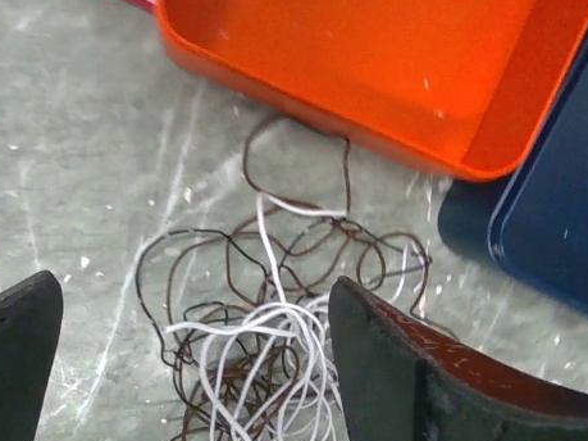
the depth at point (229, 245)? 30.5 cm.
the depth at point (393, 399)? 9.9 cm.
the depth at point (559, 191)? 33.8 cm.
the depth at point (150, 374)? 30.5 cm.
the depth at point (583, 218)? 34.4 cm.
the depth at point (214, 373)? 30.9 cm.
